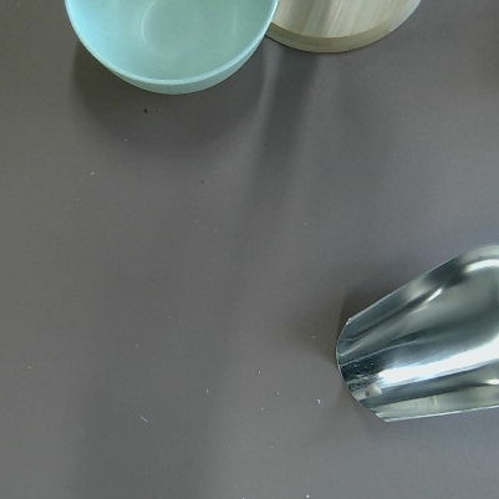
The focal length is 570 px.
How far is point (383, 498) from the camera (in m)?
0.383
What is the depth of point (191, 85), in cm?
36.3
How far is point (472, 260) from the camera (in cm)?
35.6
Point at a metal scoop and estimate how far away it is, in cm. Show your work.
Pixel: (485, 332)
Edge pixels: (469, 252), (491, 407)
Size in pixels = √((491 − 469)² + (407 − 252)²) = 157 px
Physical size ≈ 9.8 cm
Depth = focal length × physical size ÷ size in pixels = 570 × 9.8 ÷ 157 = 35.6 cm
